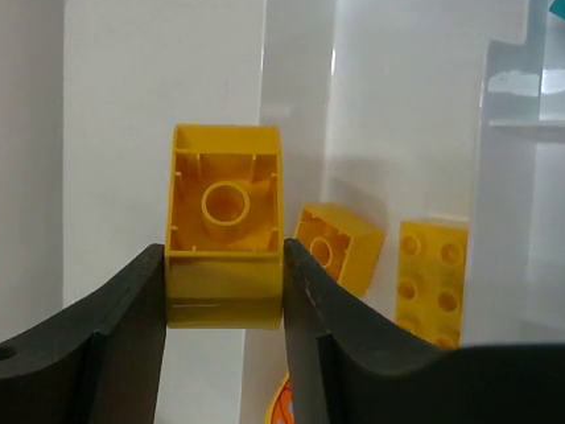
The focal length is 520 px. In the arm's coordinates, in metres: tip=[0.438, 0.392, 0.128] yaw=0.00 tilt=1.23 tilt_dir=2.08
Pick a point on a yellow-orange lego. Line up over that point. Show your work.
Yellow-orange lego: pixel (225, 188)
Spot straight below the gripper: (225, 252)
Error right in the picture ≈ 0.003 m
Error up in the picture ≈ 0.018 m
Picture right, in the arm's axes = (cos(yaw), sin(yaw)) = (cos(0.00), sin(0.00)) = (1.000, 0.000)
Picture up, in the arm's axes = (-sin(yaw), cos(yaw)) = (0.000, 1.000)
Move = error right × picture right + error up × picture up = 0.003 × (1.000, 0.000) + 0.018 × (0.000, 1.000) = (0.003, 0.018) m
Goal = tip + move = (0.438, 0.392) + (0.003, 0.018) = (0.441, 0.410) m
Distance to move = √(0.003² + 0.018²) = 0.018 m
Already lined up (within 0.02 m)? 0.018 < 0.02, so yes
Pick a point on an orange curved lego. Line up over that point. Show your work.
Orange curved lego: pixel (281, 415)
Spot straight below the gripper: (225, 252)
Error right in the picture ≈ -0.058 m, after correcting for the viewing angle (in raw pixels, the point is right of the landing spot)
Error up in the picture ≈ -0.075 m
Picture right, in the arm's axes = (cos(yaw), sin(yaw)) = (cos(0.00), sin(0.00)) = (1.000, 0.000)
Picture up, in the arm's axes = (-sin(yaw), cos(yaw)) = (0.000, 1.000)
Move = error right × picture right + error up × picture up = -0.058 × (1.000, 0.000) + (-0.075) × (0.000, 1.000) = (-0.058, -0.075) m
Goal = tip + move = (0.438, 0.392) + (-0.058, -0.075) = (0.380, 0.317) m
Distance to move = √((-0.058)² + (-0.075)²) = 0.095 m
Already lined up (within 0.02 m)? 0.095 ≥ 0.02, so no
